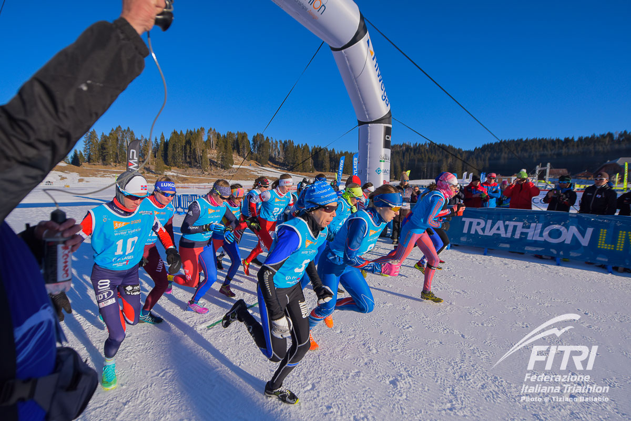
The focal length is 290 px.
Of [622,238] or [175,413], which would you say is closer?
[175,413]

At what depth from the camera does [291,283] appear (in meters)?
2.80

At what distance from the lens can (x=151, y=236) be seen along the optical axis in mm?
4059

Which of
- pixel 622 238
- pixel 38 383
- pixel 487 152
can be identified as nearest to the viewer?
pixel 38 383

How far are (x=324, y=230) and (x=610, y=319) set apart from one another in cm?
465

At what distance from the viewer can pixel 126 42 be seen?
0.71 metres

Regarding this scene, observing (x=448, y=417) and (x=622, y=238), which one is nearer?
(x=448, y=417)

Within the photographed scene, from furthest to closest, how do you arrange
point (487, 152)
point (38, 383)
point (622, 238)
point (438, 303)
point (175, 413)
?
1. point (487, 152)
2. point (622, 238)
3. point (438, 303)
4. point (175, 413)
5. point (38, 383)

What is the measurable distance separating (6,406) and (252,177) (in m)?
57.4

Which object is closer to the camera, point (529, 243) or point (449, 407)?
point (449, 407)

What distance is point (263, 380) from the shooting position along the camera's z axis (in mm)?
2998

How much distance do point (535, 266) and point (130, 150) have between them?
1288 cm

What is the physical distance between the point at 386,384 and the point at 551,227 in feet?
21.8

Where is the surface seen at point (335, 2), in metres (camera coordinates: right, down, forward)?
(0.48, -5.08, 6.97)

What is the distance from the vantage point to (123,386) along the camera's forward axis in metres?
2.90

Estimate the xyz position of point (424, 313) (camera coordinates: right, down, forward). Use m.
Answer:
(1.69, 1.61, 4.45)

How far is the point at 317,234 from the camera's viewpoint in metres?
2.84

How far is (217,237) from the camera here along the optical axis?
17.1ft

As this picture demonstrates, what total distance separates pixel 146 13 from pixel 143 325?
14.3ft

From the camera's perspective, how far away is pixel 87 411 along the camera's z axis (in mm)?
2600

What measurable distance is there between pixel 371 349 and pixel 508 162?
78.9m

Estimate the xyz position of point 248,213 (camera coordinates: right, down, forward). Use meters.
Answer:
(-1.68, 0.07, 7.14)

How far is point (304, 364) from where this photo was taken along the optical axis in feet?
10.7
